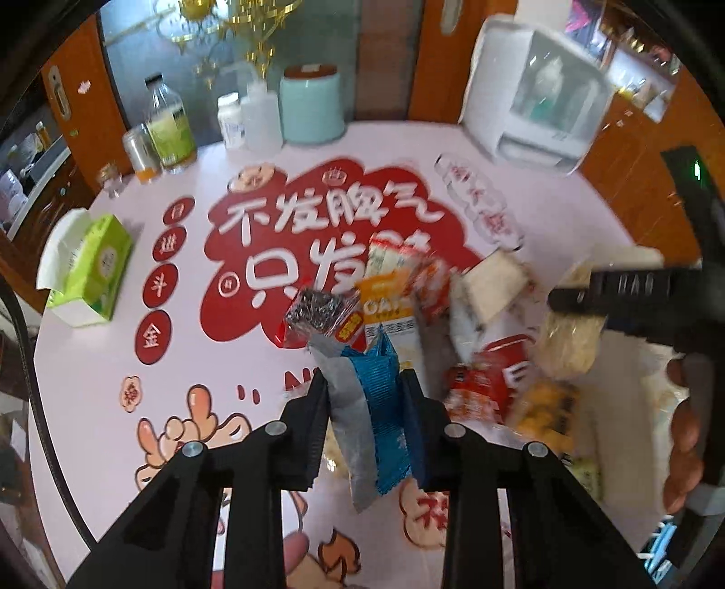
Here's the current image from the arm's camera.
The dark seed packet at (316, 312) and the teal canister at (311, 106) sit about 34 cm from each other.
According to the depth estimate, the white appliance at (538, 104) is 32 cm from the camera.
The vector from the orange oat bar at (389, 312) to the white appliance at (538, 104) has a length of 48 cm.
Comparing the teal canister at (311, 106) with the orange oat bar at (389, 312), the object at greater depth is the teal canister.
